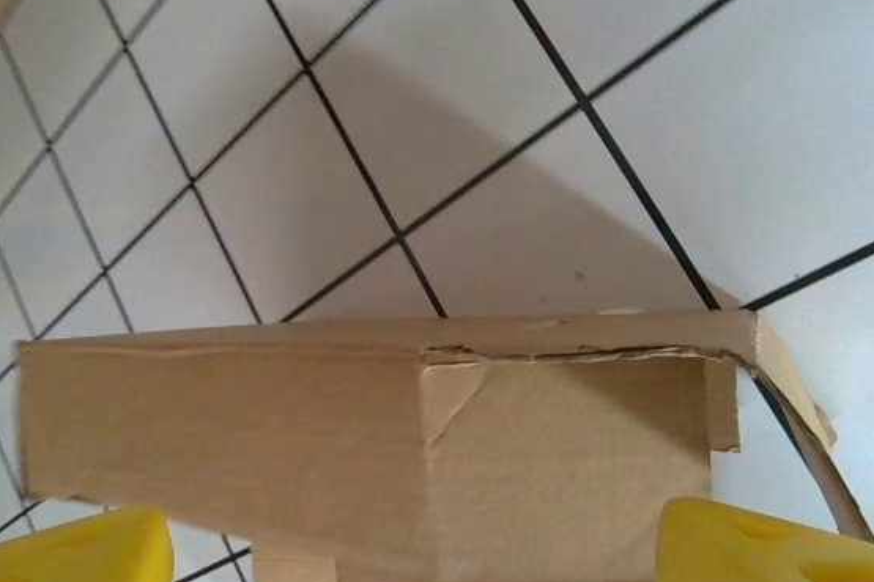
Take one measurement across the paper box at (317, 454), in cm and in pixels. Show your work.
Real size ≈ 26.7 cm
Edge pixels: (24, 463), (830, 441)
Size in the image = √((830 - 24)² + (463 - 441)²) = 806 px
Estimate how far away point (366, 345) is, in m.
0.134
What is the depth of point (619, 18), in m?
0.237
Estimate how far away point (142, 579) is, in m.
0.085
